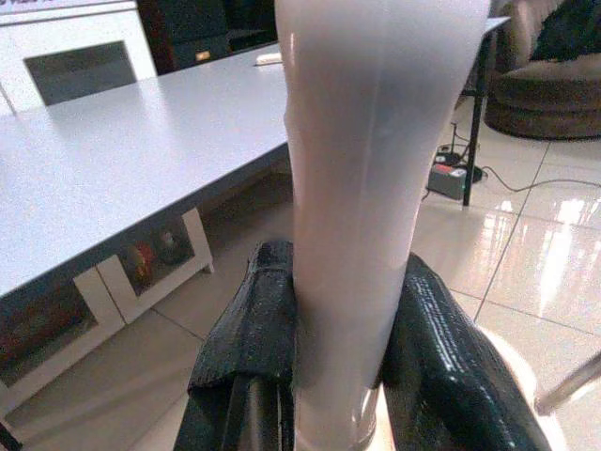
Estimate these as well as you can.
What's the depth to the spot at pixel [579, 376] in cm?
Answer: 37.3
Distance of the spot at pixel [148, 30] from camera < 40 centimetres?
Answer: No
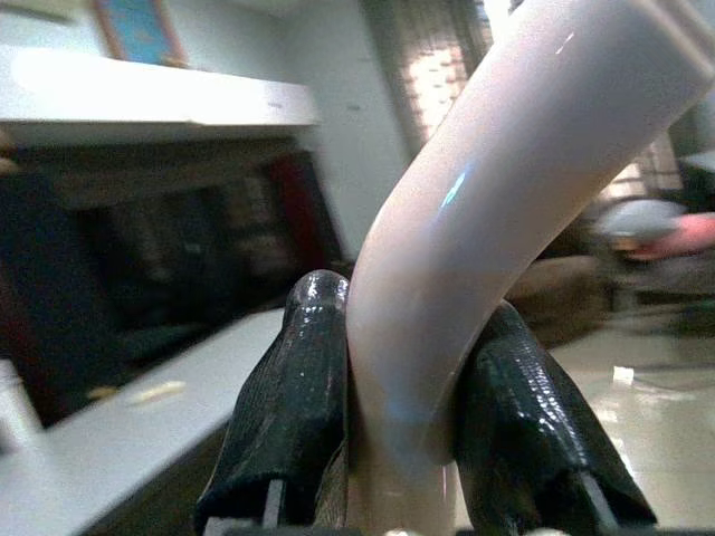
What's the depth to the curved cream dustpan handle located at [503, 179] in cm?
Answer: 5.8
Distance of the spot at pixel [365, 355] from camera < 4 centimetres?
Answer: No
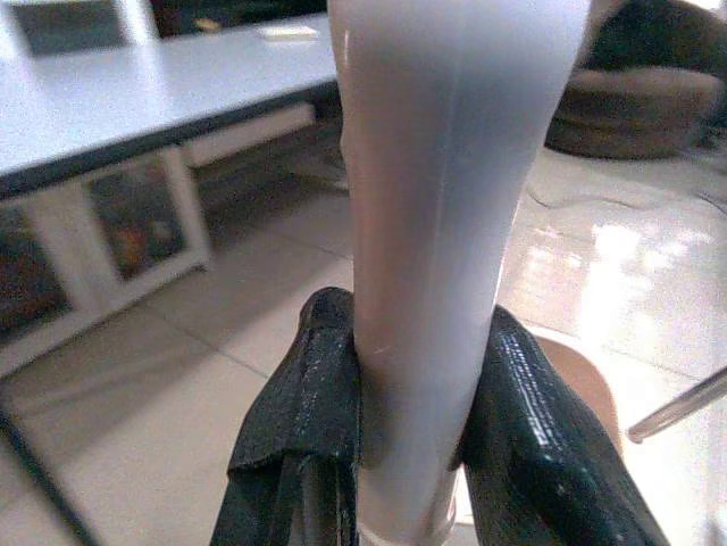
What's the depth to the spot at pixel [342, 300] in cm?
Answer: 7.8
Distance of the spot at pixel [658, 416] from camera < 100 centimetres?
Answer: Yes
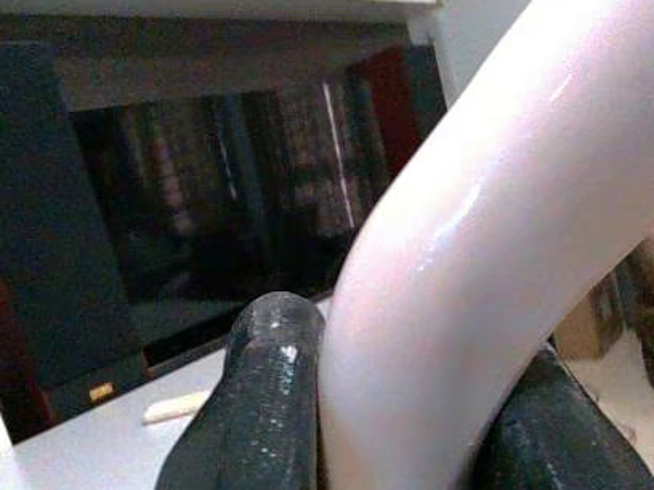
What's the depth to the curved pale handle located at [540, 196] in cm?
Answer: 6.0
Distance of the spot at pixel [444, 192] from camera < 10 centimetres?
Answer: Yes
